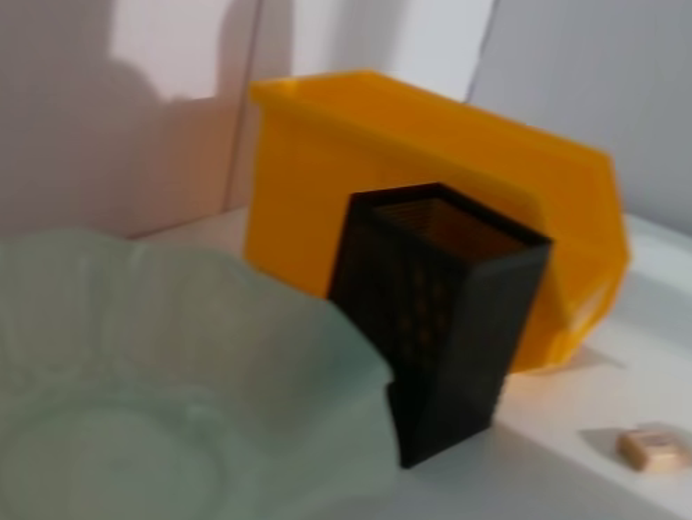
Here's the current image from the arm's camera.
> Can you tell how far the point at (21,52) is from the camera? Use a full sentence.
The camera's distance to the point at (21,52) comes out to 0.418 meters.
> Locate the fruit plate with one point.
(113,319)
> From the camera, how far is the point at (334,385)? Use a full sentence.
The picture puts the point at (334,385) at a depth of 0.367 meters.
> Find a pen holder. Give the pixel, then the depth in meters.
(447,307), 0.360 meters
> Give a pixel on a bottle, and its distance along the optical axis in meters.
The camera can't see the bottle from here.
